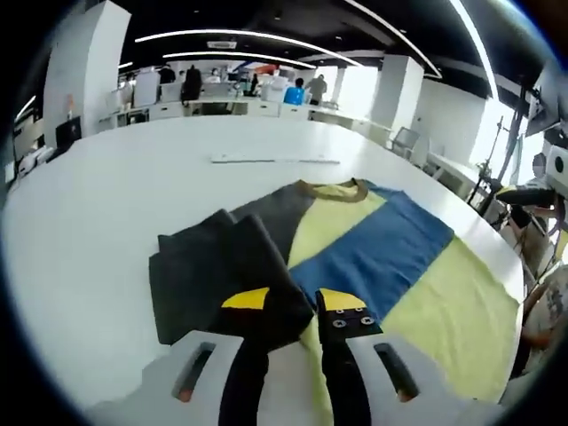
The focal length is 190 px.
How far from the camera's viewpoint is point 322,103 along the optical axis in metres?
3.82

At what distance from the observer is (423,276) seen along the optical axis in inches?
6.80

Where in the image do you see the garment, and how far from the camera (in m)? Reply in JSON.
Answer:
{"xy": [390, 256], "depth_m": 0.189}

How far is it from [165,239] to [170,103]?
6.902 ft

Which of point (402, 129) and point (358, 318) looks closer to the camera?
point (358, 318)

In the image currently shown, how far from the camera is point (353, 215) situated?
0.25m

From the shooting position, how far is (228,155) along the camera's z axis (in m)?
0.35

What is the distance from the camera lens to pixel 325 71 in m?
5.29

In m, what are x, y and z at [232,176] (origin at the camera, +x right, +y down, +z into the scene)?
(-0.096, -0.056, 0.289)

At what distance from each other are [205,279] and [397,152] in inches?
131.47

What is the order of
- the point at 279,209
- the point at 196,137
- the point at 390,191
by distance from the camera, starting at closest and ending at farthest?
1. the point at 279,209
2. the point at 390,191
3. the point at 196,137

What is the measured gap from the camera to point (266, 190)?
27.0cm

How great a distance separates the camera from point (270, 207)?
22.9cm

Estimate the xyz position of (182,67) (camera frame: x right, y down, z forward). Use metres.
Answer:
(-3.634, -4.743, 4.056)

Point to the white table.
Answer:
(106, 195)

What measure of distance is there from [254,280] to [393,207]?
0.26 m

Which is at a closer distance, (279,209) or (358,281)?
(358,281)

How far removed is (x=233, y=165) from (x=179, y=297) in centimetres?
25.9

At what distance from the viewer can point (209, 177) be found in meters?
0.27
